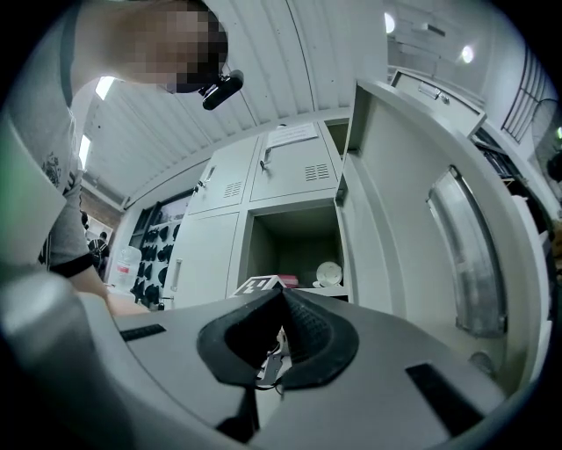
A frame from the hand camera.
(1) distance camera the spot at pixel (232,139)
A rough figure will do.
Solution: That's 60 inches.
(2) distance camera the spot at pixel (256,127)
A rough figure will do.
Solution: That's 58 inches.
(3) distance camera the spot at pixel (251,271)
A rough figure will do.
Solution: That's 15 inches.
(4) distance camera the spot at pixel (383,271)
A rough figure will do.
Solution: That's 5 inches.
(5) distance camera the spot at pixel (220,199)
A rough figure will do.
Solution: That's 18 inches.
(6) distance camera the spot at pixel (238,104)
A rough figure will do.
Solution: That's 47 inches.
